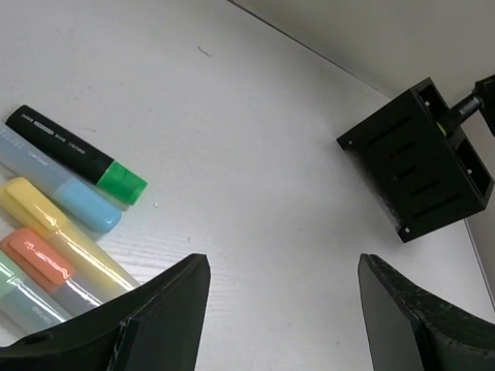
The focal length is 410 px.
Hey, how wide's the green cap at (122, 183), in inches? Looks like 1.2in.
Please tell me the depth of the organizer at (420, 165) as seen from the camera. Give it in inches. Roughly 21.6in.
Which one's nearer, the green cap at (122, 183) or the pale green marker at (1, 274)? Pretty sure it's the pale green marker.
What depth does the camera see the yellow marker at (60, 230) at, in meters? Depth: 0.276m.
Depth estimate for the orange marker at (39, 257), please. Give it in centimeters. The camera is 25.9cm from the orange marker at (39, 257).
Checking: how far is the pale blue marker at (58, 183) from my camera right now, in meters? Estimated at 0.287m.
